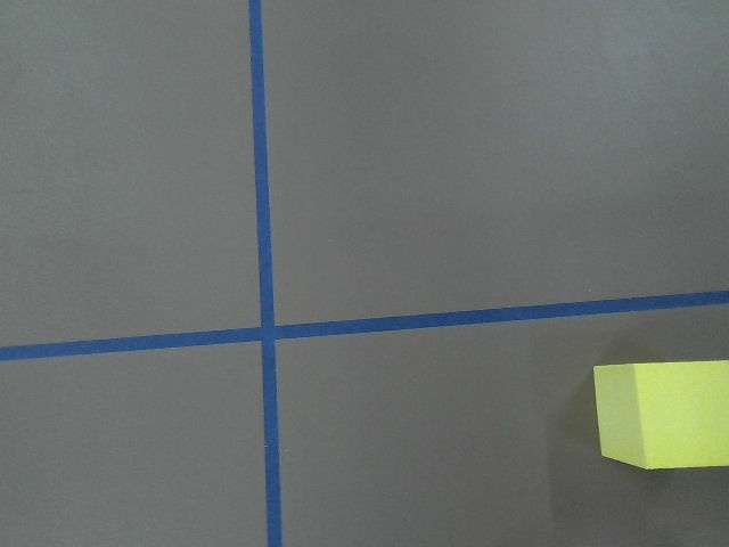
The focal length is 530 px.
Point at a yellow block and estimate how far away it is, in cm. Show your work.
Location: (665, 413)
Edges: (660, 363), (664, 469)
Apparent span = √((664 - 660)² + (469 - 363)²) = 106 px
Actual span ≈ 6.3 cm
Depth = focal length × actual span / apparent span = 530 × 6.3 / 106 = 31.5 cm
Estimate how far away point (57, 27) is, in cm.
43.0
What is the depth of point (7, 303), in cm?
39.2
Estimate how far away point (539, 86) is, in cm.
42.2
